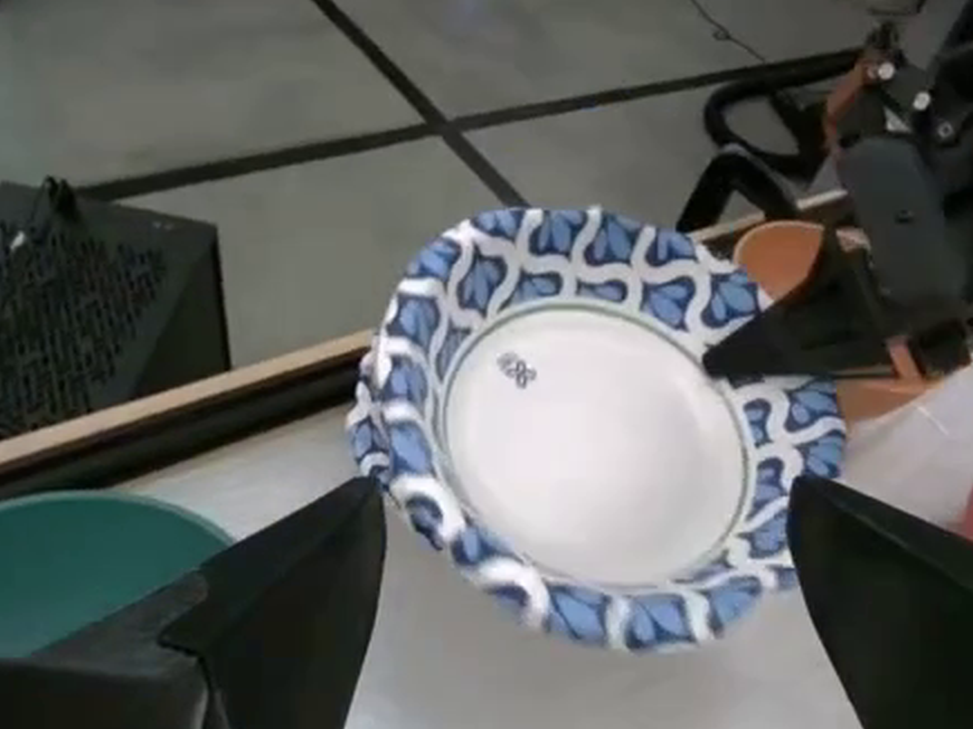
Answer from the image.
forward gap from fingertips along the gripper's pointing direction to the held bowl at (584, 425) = 189 mm
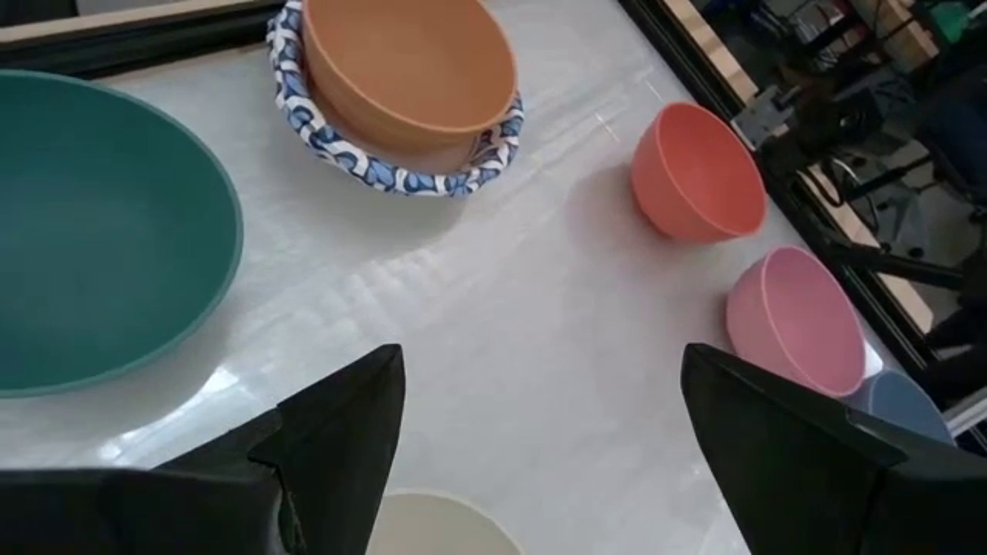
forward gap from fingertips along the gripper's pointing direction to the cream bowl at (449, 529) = 111 mm
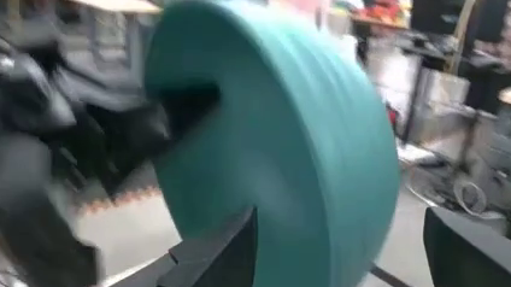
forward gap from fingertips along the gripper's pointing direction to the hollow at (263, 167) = 119 mm
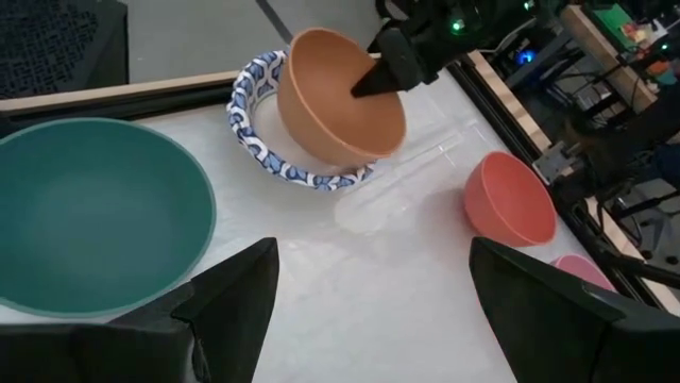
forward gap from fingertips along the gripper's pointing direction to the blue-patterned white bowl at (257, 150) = 248 mm
